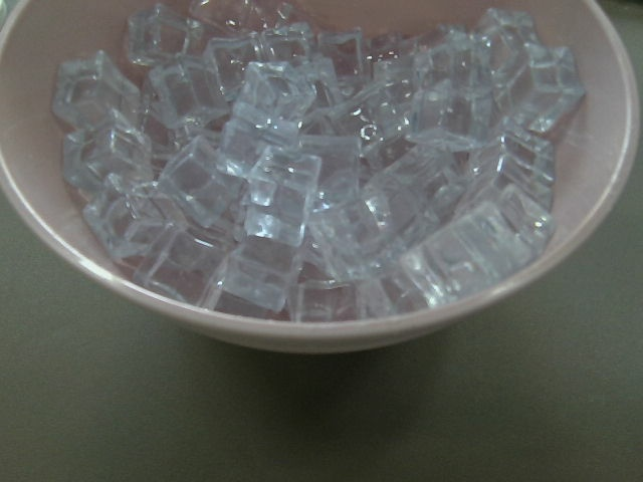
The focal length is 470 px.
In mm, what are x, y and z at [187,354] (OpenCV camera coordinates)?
(-56, 46, 193)

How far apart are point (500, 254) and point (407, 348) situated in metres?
0.083

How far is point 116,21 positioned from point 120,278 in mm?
129

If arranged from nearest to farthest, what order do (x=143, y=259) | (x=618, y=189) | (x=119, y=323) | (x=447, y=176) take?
1. (x=618, y=189)
2. (x=143, y=259)
3. (x=447, y=176)
4. (x=119, y=323)

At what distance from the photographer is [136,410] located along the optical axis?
182 millimetres

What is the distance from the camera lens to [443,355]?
0.196 metres

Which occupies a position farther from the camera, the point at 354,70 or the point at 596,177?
the point at 354,70

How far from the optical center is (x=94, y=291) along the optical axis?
206mm

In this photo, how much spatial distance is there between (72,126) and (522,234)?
152mm

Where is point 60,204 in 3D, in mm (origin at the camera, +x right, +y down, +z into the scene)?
(-83, -13, 148)

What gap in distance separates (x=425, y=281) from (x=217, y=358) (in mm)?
101

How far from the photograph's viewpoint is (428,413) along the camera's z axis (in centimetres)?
18.5

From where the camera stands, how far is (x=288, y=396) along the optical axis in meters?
0.186

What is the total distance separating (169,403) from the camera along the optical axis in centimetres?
18.4

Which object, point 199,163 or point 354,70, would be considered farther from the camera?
point 354,70

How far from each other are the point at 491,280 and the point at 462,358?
8.5 cm

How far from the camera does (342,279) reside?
0.153 metres

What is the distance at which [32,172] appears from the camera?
0.463ft

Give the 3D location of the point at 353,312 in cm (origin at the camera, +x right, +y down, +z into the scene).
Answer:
(1.0, 2.2, 14.8)

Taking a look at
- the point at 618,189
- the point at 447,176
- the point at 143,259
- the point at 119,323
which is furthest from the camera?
the point at 119,323

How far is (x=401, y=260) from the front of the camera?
0.138 m

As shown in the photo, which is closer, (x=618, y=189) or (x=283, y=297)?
(x=618, y=189)

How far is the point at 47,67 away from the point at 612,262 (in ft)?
0.817
